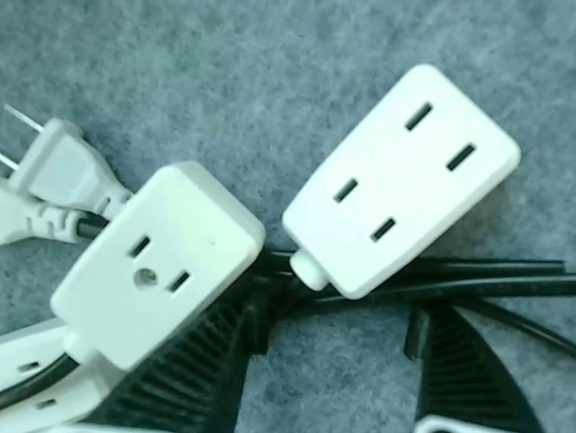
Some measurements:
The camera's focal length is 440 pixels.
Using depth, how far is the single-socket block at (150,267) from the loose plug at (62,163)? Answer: about 2.5 inches
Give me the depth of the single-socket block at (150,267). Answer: about 5.1 inches
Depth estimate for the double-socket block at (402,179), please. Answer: about 4.4 inches
